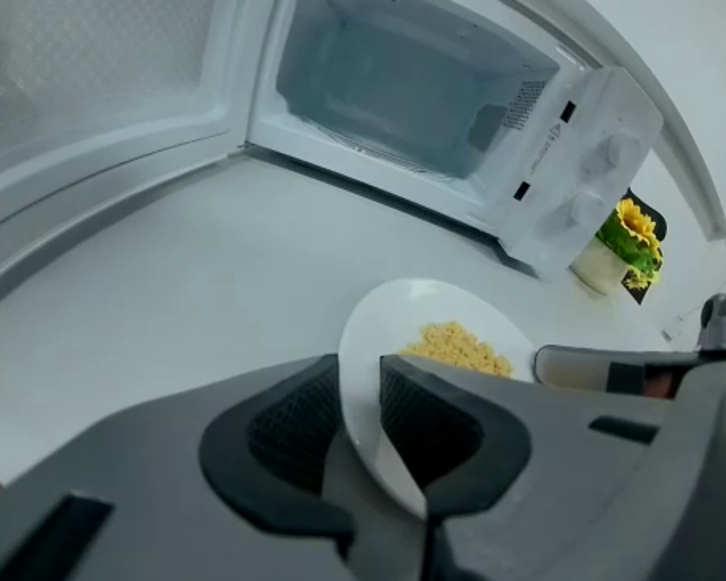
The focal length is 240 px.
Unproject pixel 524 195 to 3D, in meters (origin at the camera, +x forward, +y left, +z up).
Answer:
(0.236, -0.190, 0.104)

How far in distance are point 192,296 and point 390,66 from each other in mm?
493

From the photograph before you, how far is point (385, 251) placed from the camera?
213mm

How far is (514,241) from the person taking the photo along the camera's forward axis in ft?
0.827

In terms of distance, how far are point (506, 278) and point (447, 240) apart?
84 mm

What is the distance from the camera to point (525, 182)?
0.226 metres

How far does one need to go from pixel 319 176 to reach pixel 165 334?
0.769 feet

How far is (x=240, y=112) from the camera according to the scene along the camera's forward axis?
7.30 inches

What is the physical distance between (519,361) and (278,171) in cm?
29.4

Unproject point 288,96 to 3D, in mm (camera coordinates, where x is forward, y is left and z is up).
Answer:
(265, 109, 272)

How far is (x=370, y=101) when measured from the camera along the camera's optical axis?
384 mm

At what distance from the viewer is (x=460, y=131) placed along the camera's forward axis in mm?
378

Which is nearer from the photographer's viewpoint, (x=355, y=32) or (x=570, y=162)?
(x=570, y=162)

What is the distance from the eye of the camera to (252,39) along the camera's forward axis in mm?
134

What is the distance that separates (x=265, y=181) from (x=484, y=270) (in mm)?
255

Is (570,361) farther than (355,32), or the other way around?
(355,32)

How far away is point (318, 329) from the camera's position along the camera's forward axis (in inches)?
5.57

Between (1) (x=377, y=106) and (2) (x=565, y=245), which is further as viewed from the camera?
(1) (x=377, y=106)

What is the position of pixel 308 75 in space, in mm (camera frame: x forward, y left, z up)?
(309, 96, 367)

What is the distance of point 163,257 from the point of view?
125 millimetres

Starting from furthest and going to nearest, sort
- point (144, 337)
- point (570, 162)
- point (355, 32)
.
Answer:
1. point (355, 32)
2. point (570, 162)
3. point (144, 337)

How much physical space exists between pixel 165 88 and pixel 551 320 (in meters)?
0.424

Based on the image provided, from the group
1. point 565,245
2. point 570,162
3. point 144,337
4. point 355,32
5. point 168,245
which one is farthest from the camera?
point 355,32
